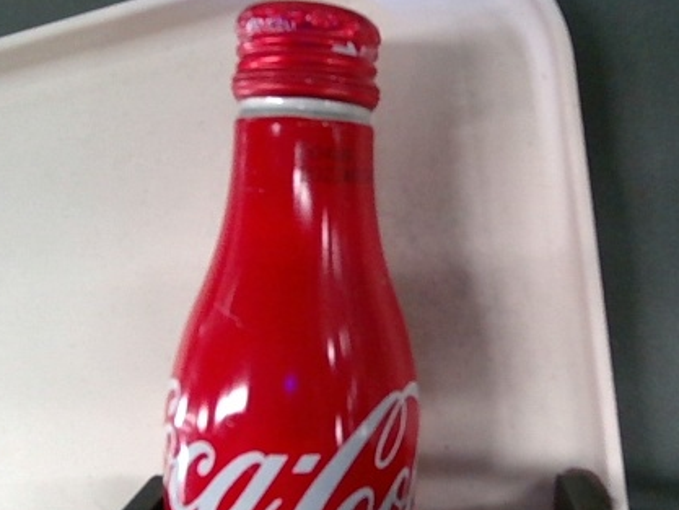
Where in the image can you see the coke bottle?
[300,401]

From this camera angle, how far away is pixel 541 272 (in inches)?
5.82

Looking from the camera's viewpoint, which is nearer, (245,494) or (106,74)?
(245,494)

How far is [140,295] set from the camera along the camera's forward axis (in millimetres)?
187

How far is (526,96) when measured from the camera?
147mm

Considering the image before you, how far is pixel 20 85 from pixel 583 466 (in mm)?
193

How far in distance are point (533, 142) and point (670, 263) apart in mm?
43

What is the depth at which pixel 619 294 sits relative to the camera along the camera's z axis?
5.68 inches

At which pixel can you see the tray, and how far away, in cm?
(23, 240), 20.2 cm

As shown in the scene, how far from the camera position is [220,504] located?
0.117 meters

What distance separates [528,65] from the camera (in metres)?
0.147

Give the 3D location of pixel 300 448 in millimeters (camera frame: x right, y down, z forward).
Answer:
(-7, 35, 115)

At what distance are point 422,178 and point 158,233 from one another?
0.078 meters

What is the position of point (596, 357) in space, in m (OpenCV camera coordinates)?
(0.061, 0.025, 0.144)

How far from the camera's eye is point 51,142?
7.73 inches

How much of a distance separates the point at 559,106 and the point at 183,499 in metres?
0.118

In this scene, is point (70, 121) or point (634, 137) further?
point (70, 121)

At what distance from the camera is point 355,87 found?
0.412 feet

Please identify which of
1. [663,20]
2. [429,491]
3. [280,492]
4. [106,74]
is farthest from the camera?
[106,74]
